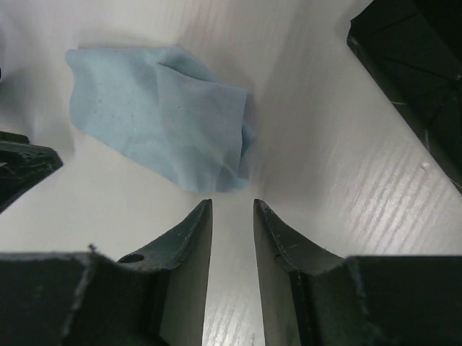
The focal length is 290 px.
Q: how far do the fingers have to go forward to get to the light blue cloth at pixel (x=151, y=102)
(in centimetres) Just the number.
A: 5.5
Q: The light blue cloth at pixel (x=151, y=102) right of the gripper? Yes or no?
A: no
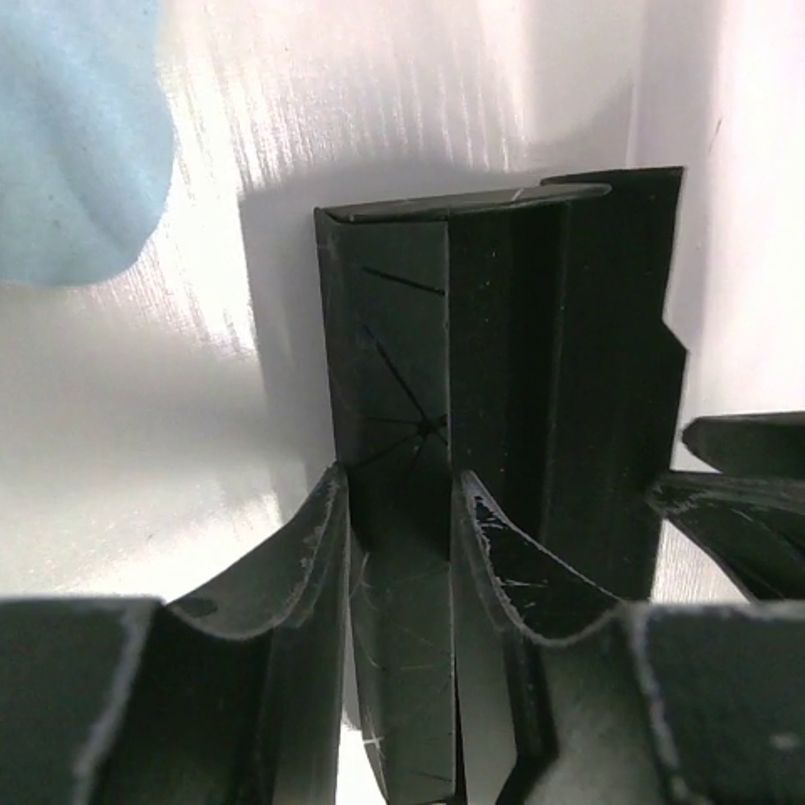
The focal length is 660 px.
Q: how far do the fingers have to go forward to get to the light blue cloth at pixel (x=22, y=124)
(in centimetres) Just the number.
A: 0.8
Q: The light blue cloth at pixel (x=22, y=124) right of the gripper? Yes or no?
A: no
